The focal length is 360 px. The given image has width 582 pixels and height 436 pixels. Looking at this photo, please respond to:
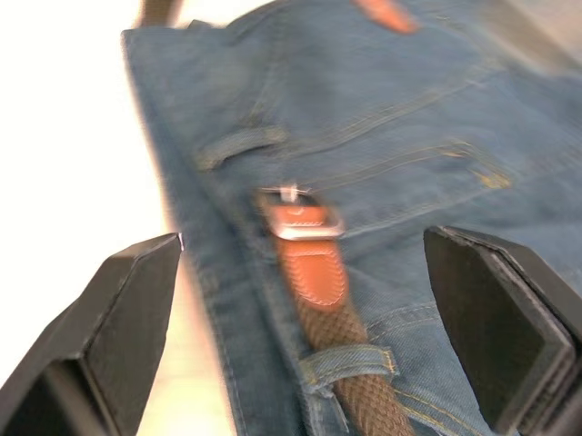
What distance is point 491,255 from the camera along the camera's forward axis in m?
0.07

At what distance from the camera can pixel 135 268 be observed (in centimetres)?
6.6

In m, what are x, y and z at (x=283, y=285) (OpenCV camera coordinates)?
(-0.003, 0.029, 0.147)

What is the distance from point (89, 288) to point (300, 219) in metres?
0.11

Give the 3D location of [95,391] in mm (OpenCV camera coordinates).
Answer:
(-30, 27, 54)

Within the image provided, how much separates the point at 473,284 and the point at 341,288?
0.08m

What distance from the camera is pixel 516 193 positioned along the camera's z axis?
0.633 ft

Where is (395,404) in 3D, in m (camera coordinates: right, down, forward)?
(0.036, 0.066, 0.123)

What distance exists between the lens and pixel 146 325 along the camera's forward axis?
71 mm

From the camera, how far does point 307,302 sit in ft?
0.46

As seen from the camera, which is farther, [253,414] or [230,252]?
[230,252]

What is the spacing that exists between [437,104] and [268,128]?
0.350 ft

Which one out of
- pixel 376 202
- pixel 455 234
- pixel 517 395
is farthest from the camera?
pixel 376 202

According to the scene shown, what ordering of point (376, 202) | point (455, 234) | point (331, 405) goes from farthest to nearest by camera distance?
point (376, 202), point (331, 405), point (455, 234)

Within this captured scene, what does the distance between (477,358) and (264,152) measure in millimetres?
121

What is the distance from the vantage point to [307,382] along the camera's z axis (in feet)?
0.41

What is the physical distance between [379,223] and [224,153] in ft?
0.28

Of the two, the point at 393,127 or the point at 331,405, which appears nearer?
the point at 331,405

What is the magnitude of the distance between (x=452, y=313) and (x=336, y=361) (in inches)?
2.31

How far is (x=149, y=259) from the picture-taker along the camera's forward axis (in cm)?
7.3

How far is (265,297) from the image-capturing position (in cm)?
14.7

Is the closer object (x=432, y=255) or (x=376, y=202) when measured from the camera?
(x=432, y=255)

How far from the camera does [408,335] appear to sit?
139mm
